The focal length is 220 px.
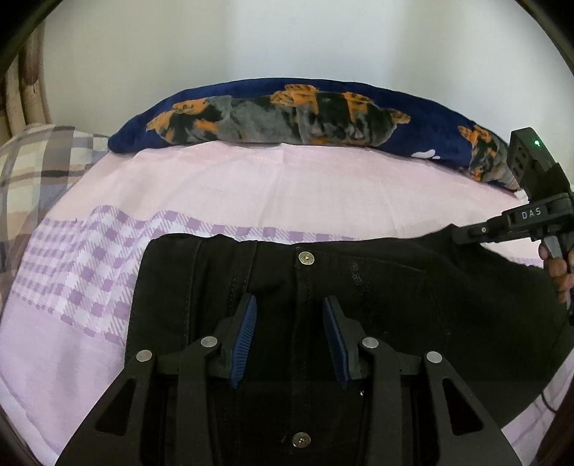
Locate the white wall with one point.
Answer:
(287, 39)

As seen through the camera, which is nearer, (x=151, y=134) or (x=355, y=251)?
(x=355, y=251)

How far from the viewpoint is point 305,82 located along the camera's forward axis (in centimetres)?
28.7

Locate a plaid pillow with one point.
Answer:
[40,161]

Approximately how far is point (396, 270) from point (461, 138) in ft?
1.255

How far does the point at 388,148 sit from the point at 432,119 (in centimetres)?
11.1

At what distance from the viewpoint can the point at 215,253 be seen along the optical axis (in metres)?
0.129

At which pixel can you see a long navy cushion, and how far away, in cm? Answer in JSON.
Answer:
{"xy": [305, 115], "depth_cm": 29.4}

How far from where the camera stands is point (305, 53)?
0.323 m

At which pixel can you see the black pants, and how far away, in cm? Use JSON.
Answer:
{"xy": [395, 287], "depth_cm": 13.2}

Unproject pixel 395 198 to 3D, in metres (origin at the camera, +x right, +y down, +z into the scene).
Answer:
(0.137, -0.056, 0.256)

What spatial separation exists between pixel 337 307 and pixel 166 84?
553mm

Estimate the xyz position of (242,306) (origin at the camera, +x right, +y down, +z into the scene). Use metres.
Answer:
(-0.022, 0.031, 0.101)

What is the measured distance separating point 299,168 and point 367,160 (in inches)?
4.94

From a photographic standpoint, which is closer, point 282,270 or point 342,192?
point 282,270

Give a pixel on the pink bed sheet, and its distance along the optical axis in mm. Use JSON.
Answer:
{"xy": [287, 186], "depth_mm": 248}

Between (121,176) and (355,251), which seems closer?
(355,251)

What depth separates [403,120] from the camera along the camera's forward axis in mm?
295

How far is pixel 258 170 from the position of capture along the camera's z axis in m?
0.267

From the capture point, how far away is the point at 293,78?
294 mm

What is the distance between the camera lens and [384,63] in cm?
32.0

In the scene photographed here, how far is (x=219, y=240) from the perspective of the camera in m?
0.137
